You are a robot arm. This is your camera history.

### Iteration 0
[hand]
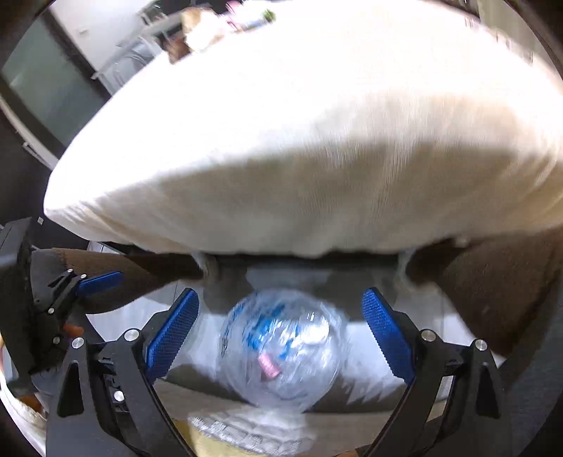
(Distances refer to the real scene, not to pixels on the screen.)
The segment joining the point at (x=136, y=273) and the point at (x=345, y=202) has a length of 0.38 meters.

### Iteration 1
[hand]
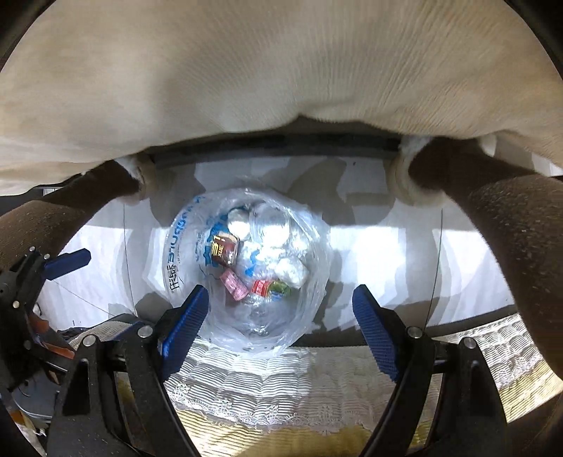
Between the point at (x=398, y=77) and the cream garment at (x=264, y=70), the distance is 0.06 meters.

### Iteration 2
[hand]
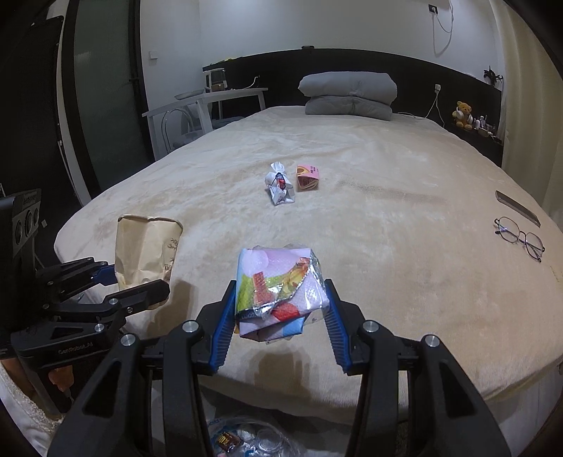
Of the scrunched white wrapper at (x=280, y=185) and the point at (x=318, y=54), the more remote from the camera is the point at (x=318, y=54).
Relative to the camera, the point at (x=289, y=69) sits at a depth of 1.52 meters.
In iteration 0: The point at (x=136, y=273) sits 0.34 meters from the camera.
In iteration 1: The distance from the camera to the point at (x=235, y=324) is 0.34 meters.
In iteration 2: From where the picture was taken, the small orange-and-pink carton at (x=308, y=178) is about 0.37 meters away.
